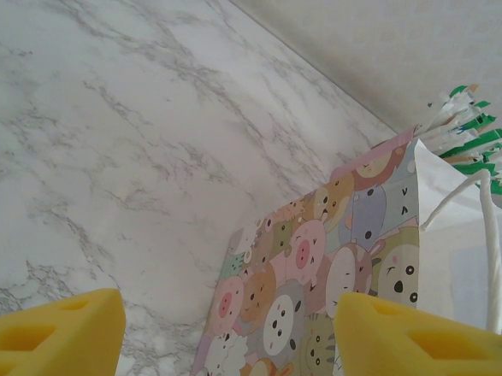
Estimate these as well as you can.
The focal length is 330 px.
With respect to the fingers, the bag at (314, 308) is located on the right.
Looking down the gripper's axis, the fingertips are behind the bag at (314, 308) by 11.2 cm.
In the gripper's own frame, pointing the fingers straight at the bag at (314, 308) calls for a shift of 6.2 cm right and 11.7 cm down.
